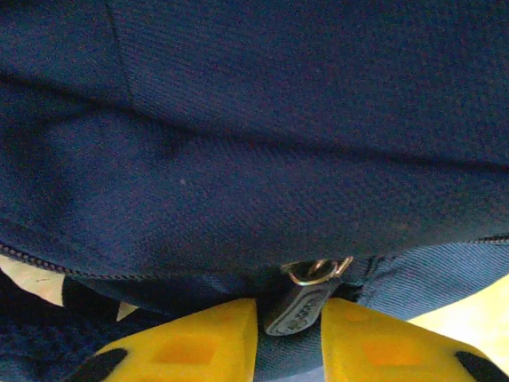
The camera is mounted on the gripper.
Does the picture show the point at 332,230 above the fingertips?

Yes.

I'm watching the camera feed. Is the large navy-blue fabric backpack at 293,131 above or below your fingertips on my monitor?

Above.

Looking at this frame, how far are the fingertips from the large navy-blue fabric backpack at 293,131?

Approximately 5.0 cm.

